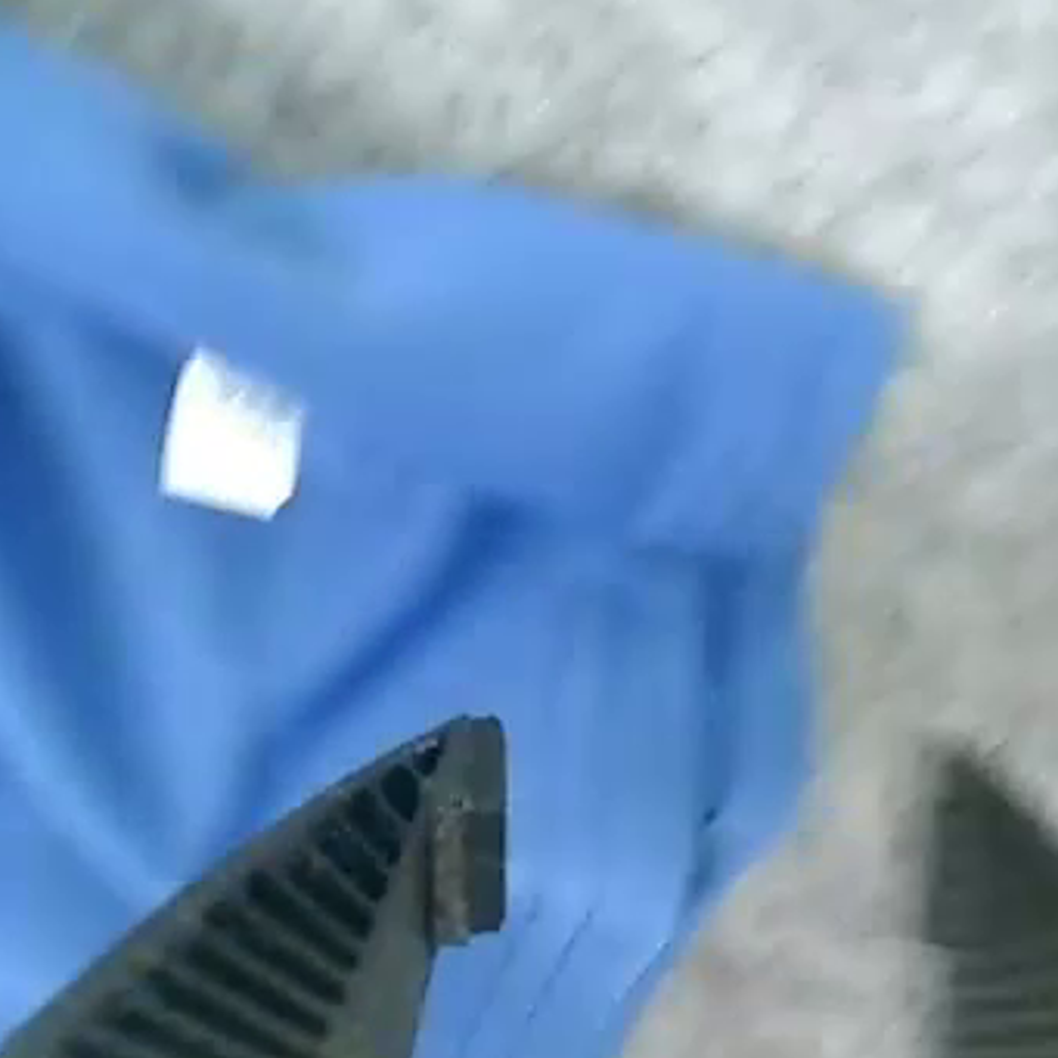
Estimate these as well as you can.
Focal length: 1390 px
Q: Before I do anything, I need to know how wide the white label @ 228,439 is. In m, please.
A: Approximately 0.017 m.
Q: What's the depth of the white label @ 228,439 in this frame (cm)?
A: Depth: 18.8 cm.
